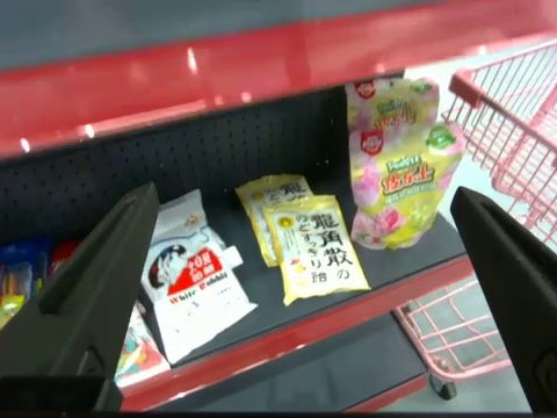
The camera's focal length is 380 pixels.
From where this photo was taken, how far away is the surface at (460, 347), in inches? 39 in or so.
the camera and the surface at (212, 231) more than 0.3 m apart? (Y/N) Y
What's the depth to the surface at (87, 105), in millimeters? Estimated at 215 mm.
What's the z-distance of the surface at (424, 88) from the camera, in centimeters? The surface at (424, 88) sits about 66 cm away.
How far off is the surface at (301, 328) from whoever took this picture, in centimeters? 54 cm or so.
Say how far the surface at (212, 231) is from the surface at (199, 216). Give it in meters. My estimate is 0.03 m.
